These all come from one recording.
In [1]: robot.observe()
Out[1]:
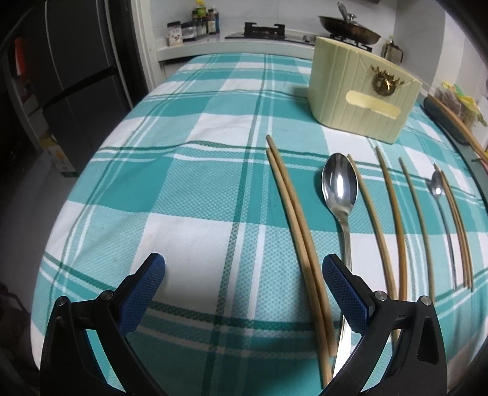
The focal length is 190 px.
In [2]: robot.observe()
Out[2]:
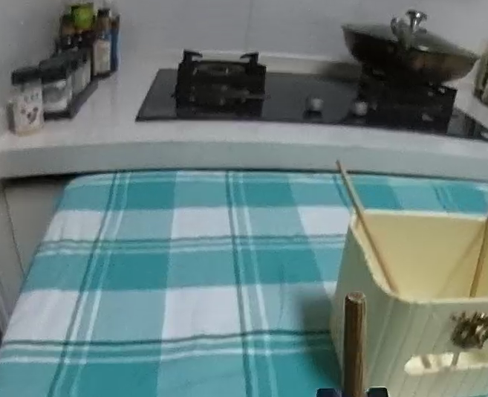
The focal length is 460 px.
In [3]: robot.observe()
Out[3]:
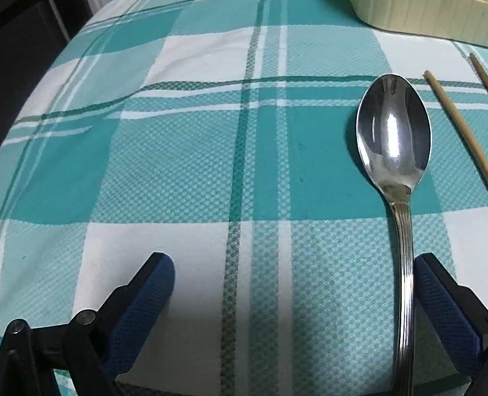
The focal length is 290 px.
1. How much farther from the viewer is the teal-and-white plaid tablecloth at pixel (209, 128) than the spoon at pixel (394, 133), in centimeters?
3.3
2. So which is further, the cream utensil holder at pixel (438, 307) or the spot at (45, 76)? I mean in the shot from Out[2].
spot at (45, 76)
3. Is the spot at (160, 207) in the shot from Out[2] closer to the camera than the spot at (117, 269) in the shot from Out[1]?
nope
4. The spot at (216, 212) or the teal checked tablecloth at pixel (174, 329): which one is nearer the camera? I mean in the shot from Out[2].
teal checked tablecloth at pixel (174, 329)
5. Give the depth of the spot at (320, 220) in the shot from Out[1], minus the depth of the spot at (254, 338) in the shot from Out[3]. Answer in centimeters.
5.3
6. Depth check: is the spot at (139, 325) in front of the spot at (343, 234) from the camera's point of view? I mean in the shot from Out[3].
yep
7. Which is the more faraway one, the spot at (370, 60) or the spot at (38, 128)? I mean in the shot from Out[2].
spot at (370, 60)
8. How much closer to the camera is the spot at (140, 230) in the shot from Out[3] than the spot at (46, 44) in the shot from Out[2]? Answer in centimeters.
79.7
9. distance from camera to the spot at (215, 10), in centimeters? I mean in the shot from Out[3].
23.3
